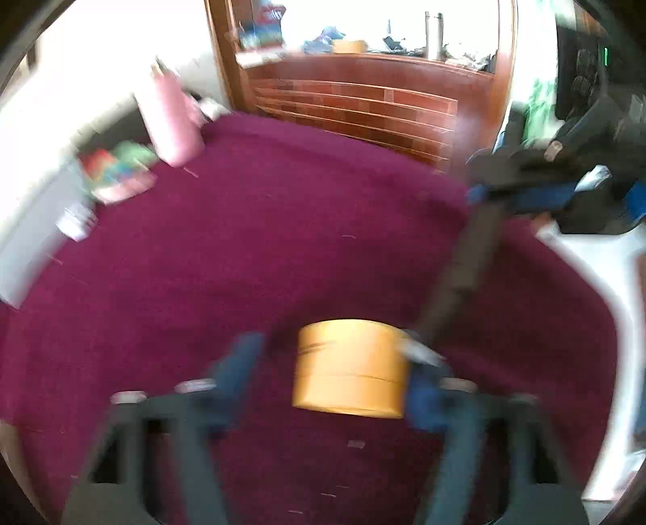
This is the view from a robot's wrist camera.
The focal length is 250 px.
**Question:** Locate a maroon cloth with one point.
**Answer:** (282, 226)

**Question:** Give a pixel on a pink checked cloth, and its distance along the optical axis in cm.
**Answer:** Pink checked cloth not visible.

